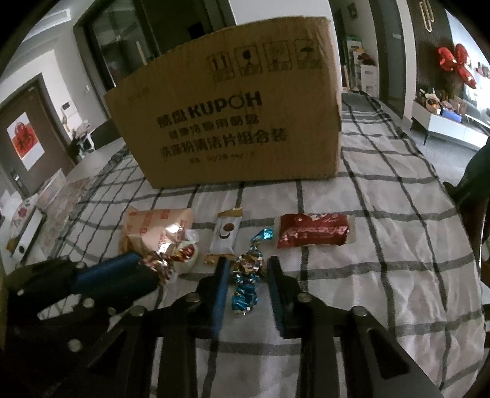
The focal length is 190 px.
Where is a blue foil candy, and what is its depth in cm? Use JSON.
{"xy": [247, 268], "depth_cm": 12.1}
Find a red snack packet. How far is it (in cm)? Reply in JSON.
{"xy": [298, 230], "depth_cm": 12.9}
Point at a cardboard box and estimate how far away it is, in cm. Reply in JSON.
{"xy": [244, 103], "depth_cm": 13.1}
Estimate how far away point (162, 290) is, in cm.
13.7
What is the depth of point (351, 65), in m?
2.233
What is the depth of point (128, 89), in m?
0.127
